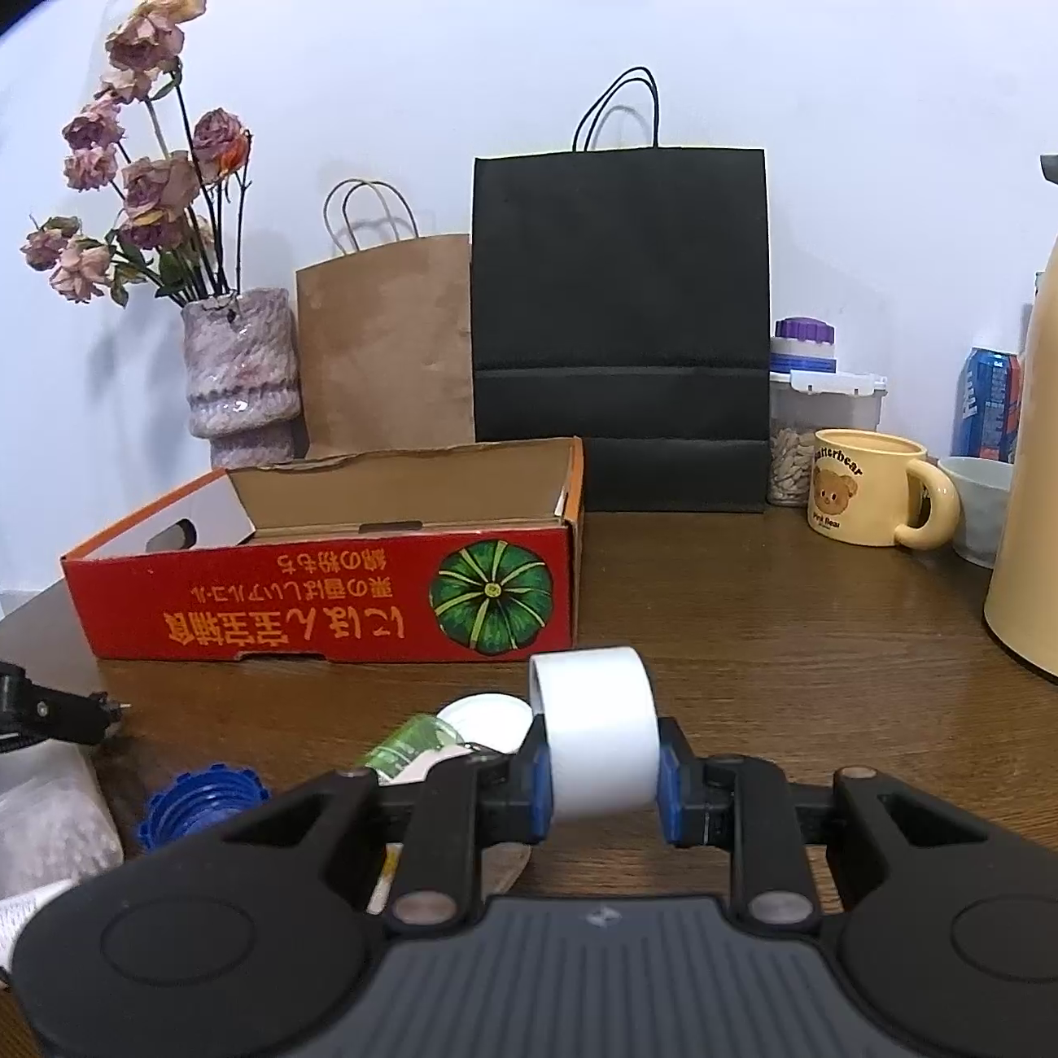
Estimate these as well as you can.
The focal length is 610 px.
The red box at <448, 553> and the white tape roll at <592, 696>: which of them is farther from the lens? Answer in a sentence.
It would be the red box.
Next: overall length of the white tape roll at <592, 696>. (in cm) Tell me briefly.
Estimated 3.7 centimetres.
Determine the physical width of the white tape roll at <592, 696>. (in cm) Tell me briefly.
roughly 2.3 centimetres
